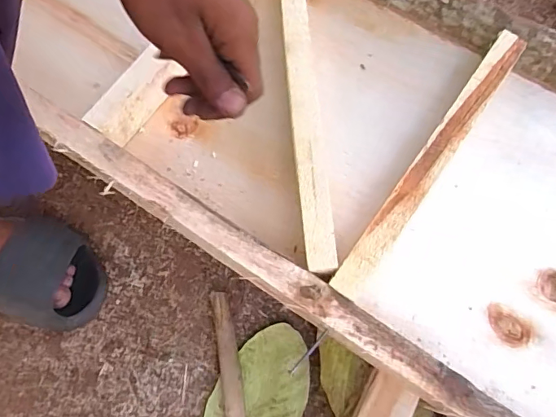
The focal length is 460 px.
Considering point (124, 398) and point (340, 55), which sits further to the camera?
point (340, 55)

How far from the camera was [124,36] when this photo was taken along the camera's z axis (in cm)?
67.7

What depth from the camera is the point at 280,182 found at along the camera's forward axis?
0.605 metres

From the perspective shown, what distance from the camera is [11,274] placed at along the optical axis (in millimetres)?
574

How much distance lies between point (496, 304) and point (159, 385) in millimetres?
424

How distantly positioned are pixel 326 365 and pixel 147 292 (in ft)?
0.810

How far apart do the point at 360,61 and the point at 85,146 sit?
15.57 inches

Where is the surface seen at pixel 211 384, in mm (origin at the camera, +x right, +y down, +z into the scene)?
(-82, 215, 562)

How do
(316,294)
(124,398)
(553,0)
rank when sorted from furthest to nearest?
(553,0)
(124,398)
(316,294)

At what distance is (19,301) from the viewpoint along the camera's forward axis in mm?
549

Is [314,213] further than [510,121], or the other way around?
[510,121]

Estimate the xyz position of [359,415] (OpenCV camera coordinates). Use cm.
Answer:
(9.3, 23.6, 52.2)

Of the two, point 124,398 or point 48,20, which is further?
point 48,20

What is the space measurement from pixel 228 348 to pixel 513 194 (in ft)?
1.378

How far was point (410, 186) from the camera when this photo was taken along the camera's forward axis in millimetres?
537

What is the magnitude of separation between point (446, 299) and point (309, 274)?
7.08 inches

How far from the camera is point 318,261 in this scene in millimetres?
516

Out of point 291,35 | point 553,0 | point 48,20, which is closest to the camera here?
point 291,35

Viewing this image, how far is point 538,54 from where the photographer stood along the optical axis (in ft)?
2.051

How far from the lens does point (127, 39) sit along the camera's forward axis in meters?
0.673

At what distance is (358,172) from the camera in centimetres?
60.4

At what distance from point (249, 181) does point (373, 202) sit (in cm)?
16.3

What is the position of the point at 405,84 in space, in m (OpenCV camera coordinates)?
(0.181, -0.176, 0.648)
